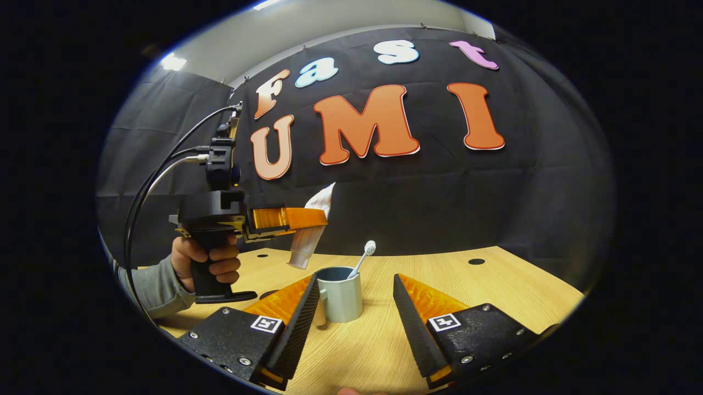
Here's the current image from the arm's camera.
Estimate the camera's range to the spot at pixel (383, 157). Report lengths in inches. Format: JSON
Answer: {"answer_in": 22.9}
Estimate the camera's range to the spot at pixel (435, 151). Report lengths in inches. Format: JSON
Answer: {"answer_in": 20.4}
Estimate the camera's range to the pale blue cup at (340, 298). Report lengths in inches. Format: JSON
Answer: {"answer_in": 9.5}
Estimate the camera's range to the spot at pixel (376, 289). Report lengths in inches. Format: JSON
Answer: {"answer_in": 14.2}
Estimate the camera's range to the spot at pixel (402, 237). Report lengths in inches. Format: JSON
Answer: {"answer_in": 24.1}
